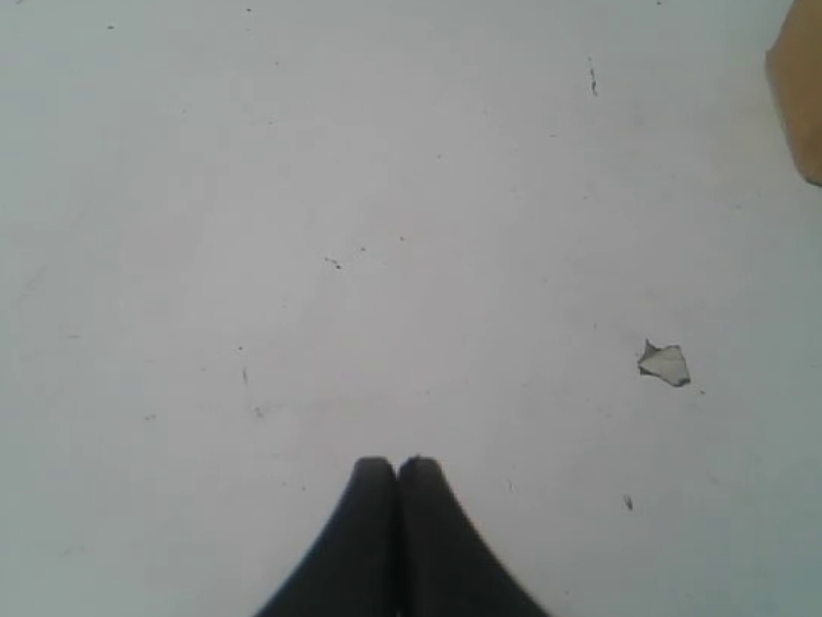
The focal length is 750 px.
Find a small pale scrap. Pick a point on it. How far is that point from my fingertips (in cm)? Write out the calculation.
Where the fingertips would meet: pixel (396, 513), depth ≈ 12.0 cm
Small pale scrap: pixel (665, 362), depth ≈ 29.8 cm
Forward = object depth - fingertip depth = 29.8 - 12.0 = 17.8 cm
Right of the fingertips ≈ 10.9 cm
Down from the fingertips ≈ -1.2 cm
Total distance = √(forward² + right² + down²) = √(17.8² + 10.9² + (-1.2)²) = 20.9 cm
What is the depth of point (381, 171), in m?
0.35
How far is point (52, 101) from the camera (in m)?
0.35
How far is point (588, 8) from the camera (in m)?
0.50
